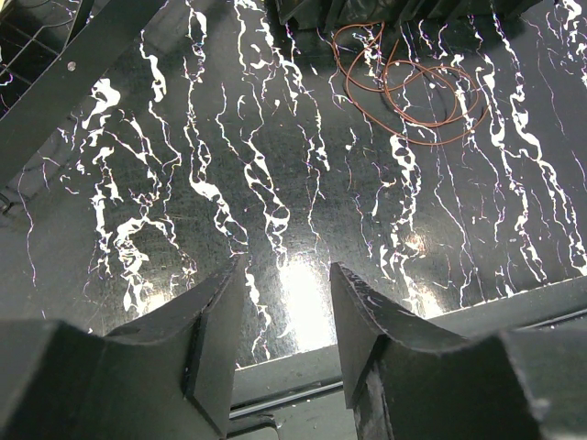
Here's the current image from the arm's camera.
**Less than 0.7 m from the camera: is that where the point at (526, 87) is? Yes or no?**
yes

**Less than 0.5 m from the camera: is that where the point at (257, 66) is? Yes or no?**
yes

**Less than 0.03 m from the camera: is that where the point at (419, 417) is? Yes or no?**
no

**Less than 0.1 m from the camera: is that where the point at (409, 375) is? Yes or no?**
yes

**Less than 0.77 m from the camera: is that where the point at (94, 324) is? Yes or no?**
yes

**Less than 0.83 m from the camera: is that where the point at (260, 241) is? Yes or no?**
yes

